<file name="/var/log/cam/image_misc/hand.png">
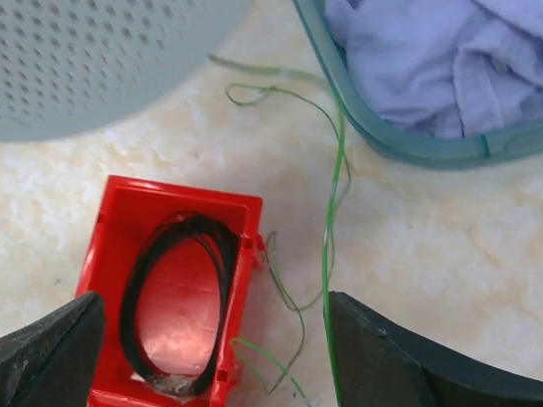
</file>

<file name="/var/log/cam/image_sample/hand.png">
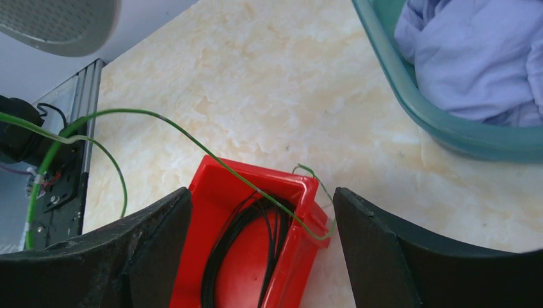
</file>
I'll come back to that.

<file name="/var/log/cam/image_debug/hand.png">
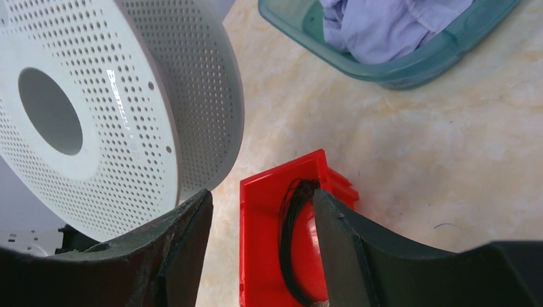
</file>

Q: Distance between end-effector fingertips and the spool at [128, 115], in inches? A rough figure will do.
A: approx. 3 in
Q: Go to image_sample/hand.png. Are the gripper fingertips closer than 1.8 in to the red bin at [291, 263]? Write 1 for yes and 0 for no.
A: 0
